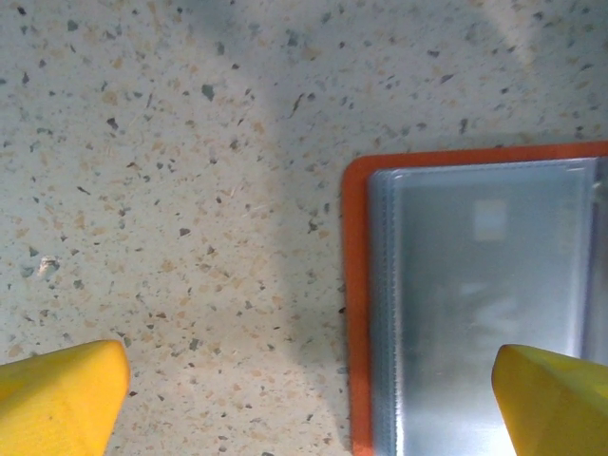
**How far does point (527,246) lie from the point of view of this shot in centimeters? Reply in plain English.**
About 10.1 centimetres.

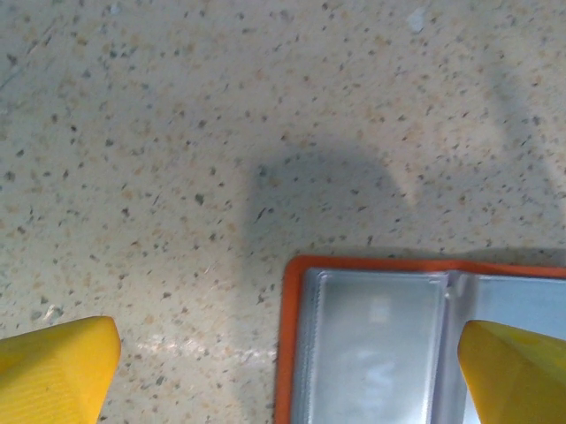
**How far does point (245,385) lie from the point of view of this shot in centimeters? Reply in plain English.**
About 14.4 centimetres.

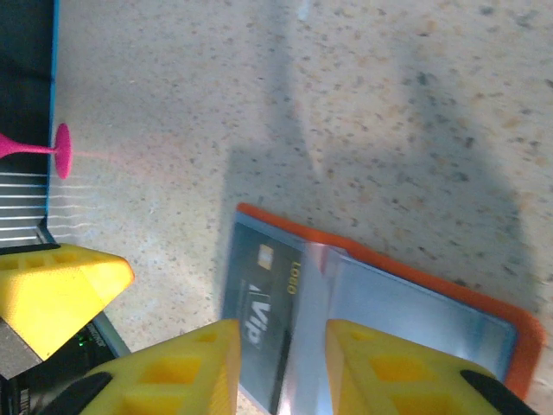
**How far does point (481,351) lie from the point of view of this shot in centimeters? Reply in plain English.**
About 10.6 centimetres.

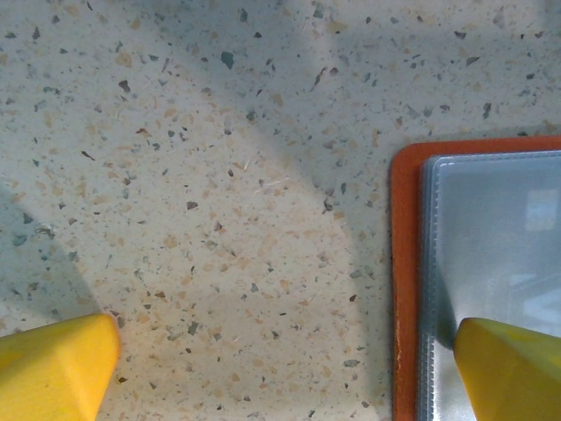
**How far does point (139,388) lie from the point of view of this shot in centimeters? Reply in plain English.**
About 9.8 centimetres.

